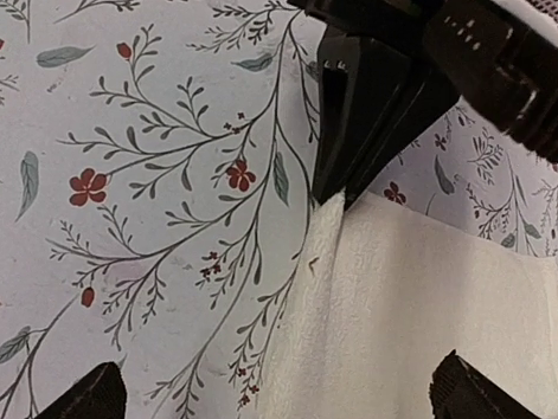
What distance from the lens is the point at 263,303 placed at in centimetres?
18.5

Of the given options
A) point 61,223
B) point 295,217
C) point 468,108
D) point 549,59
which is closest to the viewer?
point 549,59

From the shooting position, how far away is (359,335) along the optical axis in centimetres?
18.8

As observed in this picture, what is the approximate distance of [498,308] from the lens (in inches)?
9.36

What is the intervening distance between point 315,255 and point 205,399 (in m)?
0.082

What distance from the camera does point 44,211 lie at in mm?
155

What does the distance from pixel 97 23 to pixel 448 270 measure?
0.246 m

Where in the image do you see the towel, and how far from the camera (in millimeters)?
(428,323), 209 millimeters

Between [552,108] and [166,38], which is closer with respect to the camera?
[552,108]

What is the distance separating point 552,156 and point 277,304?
137mm

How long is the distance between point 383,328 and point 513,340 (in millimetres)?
117

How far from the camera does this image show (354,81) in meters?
0.148

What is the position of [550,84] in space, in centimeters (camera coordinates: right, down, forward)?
(5.9, -2.6, 7.1)

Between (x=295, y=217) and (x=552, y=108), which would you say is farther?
(x=295, y=217)

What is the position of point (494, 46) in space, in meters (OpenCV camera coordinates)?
(0.046, -0.034, 0.073)

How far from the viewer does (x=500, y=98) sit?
0.239ft

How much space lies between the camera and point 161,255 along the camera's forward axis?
0.172 metres

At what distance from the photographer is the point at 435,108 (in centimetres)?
15.4
